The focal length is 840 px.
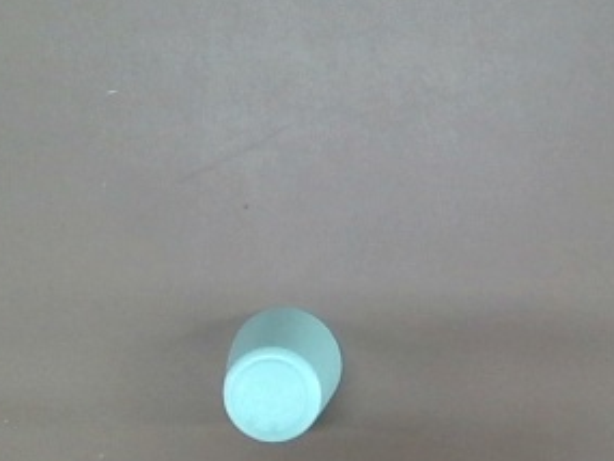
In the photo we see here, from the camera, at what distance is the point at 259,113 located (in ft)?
1.775

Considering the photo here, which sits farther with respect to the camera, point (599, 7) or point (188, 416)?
point (188, 416)

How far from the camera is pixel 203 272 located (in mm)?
550

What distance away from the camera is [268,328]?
510 mm

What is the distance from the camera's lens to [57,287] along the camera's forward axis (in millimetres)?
558

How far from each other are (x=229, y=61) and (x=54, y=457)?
0.290 metres

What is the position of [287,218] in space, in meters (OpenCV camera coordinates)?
(-0.012, -0.007, 0.544)

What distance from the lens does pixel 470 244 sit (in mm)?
537

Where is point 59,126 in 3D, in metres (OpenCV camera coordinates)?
(-0.158, -0.066, 0.551)

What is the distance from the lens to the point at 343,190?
1.773 feet

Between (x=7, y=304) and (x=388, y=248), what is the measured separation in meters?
0.255

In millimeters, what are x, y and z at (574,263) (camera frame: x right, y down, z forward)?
(173, 22, 533)

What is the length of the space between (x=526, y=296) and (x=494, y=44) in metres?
0.162

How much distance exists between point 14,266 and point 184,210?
0.120 metres

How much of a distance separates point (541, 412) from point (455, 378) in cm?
6.2

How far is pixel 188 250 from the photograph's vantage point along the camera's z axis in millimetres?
550

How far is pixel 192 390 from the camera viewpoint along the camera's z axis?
55.6 cm

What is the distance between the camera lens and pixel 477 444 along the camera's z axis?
1.786ft

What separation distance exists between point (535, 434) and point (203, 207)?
265mm
